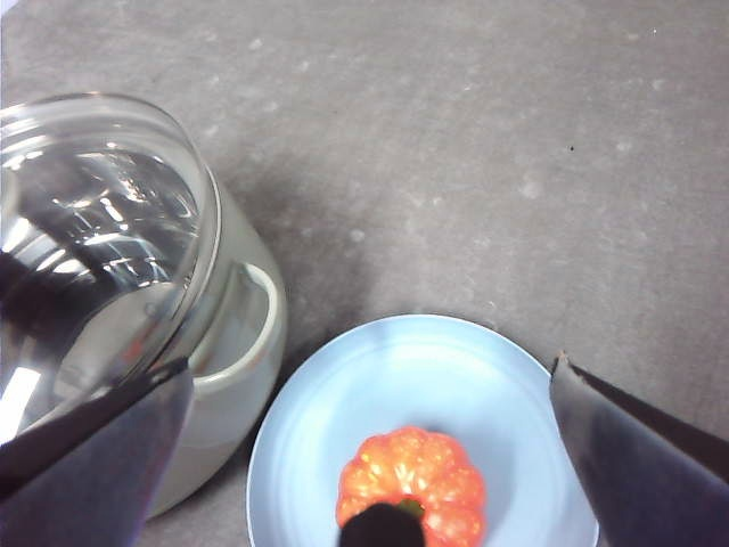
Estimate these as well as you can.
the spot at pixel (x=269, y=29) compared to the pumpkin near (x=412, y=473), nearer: The pumpkin near (x=412, y=473)
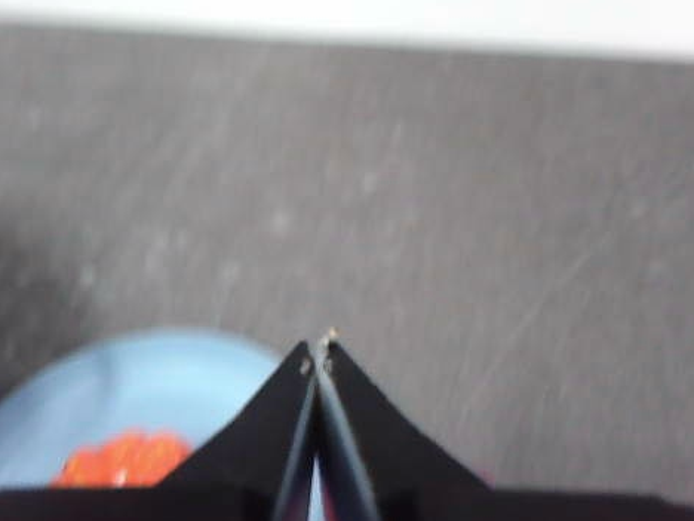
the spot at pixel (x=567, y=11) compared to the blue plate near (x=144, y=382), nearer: The blue plate near (x=144, y=382)
